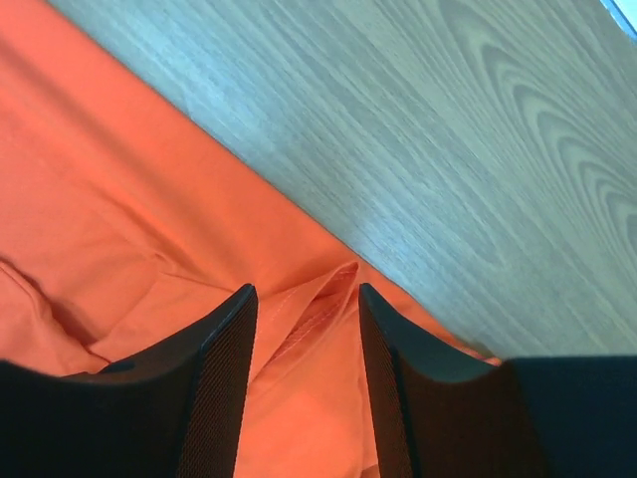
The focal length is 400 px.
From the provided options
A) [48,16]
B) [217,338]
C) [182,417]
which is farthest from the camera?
[48,16]

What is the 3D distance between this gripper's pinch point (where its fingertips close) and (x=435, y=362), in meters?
0.08

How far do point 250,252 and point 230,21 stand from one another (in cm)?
12.9

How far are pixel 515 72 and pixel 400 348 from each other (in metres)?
0.20

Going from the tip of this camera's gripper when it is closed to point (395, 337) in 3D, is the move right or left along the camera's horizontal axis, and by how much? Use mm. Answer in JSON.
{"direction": "right", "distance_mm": 23}

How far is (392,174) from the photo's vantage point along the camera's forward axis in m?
0.23

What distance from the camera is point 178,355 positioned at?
83 mm

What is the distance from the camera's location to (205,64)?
0.714ft

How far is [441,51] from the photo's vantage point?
8.67 inches

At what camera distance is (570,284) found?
0.25 metres

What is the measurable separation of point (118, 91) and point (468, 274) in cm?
23.0

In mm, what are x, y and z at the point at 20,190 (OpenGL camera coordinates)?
(-173, 30, -224)

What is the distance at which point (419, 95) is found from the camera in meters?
0.22

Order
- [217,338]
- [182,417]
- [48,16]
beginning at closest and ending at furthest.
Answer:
[182,417], [217,338], [48,16]

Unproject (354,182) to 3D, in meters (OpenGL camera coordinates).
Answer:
(0.020, 0.035, -0.232)

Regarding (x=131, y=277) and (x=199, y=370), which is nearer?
(x=199, y=370)

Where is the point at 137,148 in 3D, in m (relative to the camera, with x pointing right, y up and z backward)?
(-0.102, 0.052, -0.218)

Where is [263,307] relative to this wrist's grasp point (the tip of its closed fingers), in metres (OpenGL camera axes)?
(-0.029, -0.020, -0.087)

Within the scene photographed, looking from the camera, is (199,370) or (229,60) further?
(229,60)

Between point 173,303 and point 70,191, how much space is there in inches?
3.44

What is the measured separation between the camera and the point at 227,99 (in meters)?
0.22

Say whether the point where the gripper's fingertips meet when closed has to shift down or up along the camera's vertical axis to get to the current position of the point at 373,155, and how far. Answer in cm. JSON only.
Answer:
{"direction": "up", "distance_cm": 6.9}

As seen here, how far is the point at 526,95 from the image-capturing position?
0.741 feet

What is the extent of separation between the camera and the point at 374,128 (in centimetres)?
22.7

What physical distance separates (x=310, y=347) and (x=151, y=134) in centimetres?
15.3

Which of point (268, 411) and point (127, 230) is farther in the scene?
point (268, 411)

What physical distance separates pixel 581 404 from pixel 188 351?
75 mm
